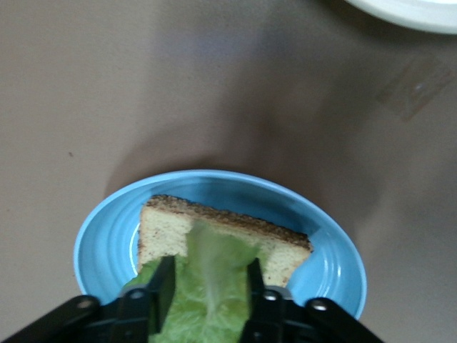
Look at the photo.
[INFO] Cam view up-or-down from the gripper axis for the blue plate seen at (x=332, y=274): down
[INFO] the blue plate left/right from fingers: right 8.0 cm
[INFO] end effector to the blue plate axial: 1.9 cm
